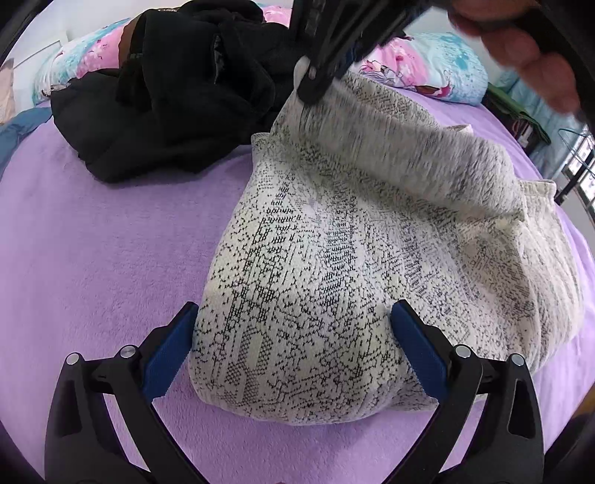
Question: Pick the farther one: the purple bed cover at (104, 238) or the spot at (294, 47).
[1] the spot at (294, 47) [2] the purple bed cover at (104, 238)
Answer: 1

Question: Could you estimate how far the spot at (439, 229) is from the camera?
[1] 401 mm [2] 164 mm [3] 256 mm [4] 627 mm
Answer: 2

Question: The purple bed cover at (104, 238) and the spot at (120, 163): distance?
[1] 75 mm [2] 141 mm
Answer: 1

